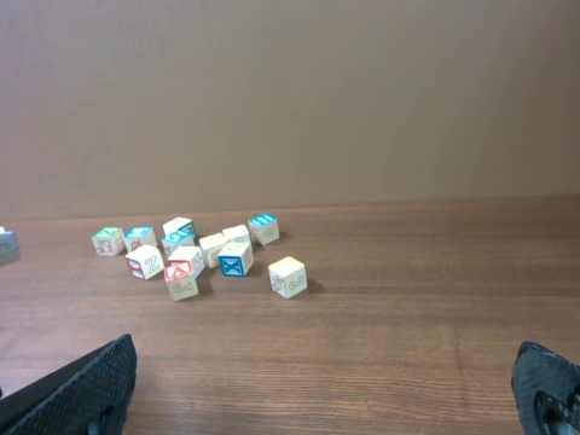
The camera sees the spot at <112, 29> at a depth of 22 inches.
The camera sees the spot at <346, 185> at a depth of 24 inches.
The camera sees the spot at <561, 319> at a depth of 13 inches.
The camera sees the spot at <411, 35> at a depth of 20 inches.
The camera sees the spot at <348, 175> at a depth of 24 inches.
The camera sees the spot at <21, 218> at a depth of 30 inches.
